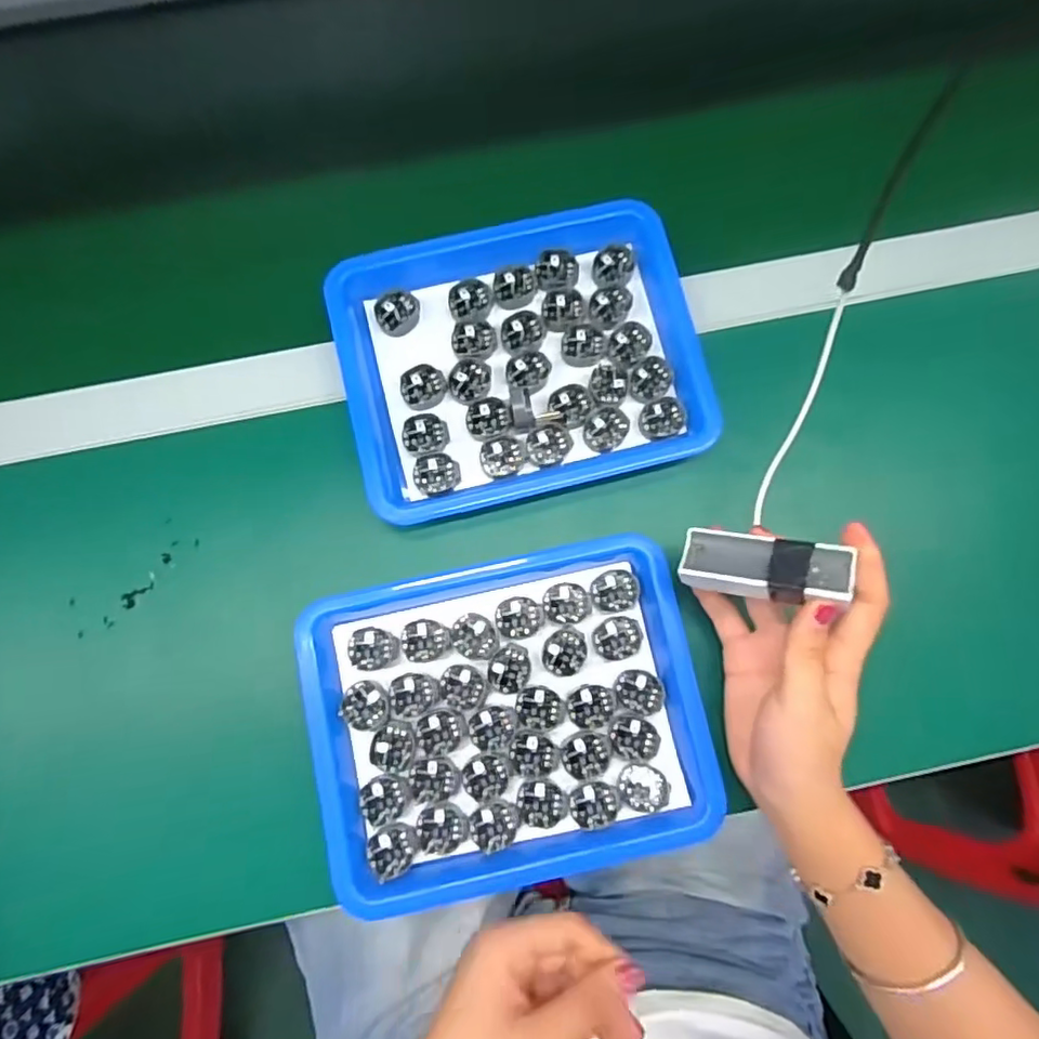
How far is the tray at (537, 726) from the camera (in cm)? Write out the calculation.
Endpoints: (313, 770), (698, 684)
Physical size ≈ 23.0 cm
Apparent size = √((698 - 313)² + (770 - 684)²) = 394 px
Focal length ≈ 620 px
Distance from the camera = focal length × physical size / apparent size = 620 × 23.0 / 394 = 36.2 cm
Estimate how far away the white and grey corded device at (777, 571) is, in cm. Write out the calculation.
Endpoints: (680, 558), (856, 580)
Physical size ≈ 8.8 cm
Apparent size = √((856 - 680)² + (580 - 558)²) = 177 px
Distance from the camera = focal length × physical size / apparent size = 620 × 8.8 / 177 = 30.8 cm
